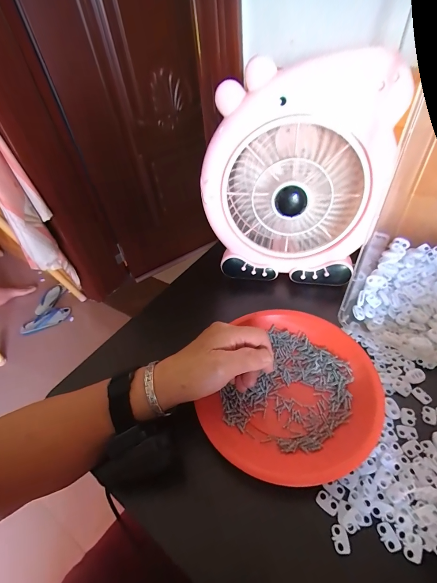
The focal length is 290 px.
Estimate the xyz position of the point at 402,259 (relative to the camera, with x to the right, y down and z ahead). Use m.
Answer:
(0.259, -0.045, 0.403)

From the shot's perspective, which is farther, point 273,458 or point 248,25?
point 248,25

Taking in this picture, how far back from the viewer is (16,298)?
1.641 m

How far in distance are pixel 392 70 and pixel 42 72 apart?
0.931 m

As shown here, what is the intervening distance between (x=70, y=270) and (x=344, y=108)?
1385 mm

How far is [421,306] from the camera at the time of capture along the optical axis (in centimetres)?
37.6

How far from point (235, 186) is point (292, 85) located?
180 mm

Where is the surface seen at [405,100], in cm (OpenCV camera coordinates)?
(19.6, -20.0, 30.1)

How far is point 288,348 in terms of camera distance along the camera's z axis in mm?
370

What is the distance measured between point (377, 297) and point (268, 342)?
0.195 metres

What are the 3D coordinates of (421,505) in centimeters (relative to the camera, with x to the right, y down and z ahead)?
(17.5, 18.4, 24.7)

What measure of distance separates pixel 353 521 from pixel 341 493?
2.1 cm

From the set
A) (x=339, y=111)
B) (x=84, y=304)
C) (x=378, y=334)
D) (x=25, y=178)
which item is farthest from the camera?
(x=84, y=304)

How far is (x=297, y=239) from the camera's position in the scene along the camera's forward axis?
0.478m

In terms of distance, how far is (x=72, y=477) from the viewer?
0.288m

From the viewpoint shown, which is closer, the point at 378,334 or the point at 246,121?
the point at 246,121

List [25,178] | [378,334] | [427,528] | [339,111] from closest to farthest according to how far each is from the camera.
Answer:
[427,528] → [339,111] → [378,334] → [25,178]

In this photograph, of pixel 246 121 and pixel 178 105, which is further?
pixel 178 105

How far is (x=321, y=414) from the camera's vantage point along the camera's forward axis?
1.014 feet

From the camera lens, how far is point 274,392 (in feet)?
1.087

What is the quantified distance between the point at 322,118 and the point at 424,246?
9.39 inches

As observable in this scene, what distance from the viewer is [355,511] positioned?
0.248m

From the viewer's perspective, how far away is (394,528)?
0.241 m
